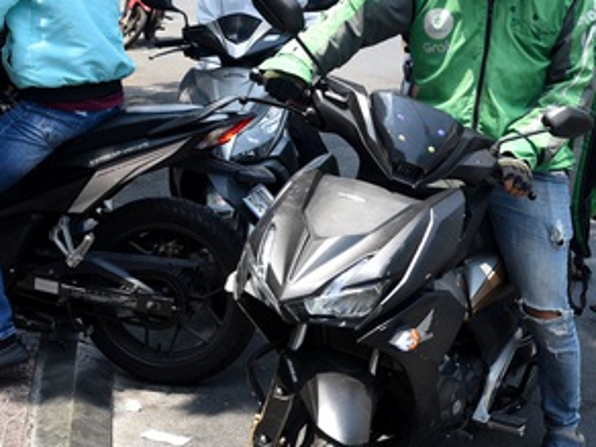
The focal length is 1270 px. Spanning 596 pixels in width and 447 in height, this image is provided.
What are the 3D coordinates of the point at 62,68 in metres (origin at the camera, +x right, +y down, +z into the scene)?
(-0.83, -0.55, 4.54)

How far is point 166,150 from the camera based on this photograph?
467cm

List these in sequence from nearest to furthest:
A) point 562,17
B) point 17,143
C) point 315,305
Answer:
1. point 315,305
2. point 562,17
3. point 17,143

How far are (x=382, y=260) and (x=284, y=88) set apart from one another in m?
0.80

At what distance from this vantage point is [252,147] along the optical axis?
17.4 feet

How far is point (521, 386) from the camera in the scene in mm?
4240

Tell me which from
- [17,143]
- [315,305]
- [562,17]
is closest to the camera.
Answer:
[315,305]

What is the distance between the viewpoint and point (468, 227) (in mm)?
3645

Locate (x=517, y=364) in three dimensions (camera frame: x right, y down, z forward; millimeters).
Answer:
(723, 463, 4167)

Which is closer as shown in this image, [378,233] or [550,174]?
[378,233]

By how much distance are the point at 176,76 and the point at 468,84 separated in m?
9.85

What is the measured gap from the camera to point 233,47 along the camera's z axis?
5979 millimetres

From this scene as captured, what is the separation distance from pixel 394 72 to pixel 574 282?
929 cm

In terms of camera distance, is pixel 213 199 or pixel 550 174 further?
pixel 213 199

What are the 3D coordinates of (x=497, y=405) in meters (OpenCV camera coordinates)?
(0.66, 0.60, 4.21)

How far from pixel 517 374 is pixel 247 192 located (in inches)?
62.6

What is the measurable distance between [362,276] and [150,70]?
1132cm

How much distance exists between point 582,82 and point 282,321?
1267mm

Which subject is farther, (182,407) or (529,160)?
(182,407)

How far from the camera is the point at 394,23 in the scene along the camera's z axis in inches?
157

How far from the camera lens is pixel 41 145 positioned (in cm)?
458

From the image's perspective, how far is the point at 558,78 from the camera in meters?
3.92

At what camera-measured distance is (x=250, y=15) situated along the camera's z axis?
616 cm
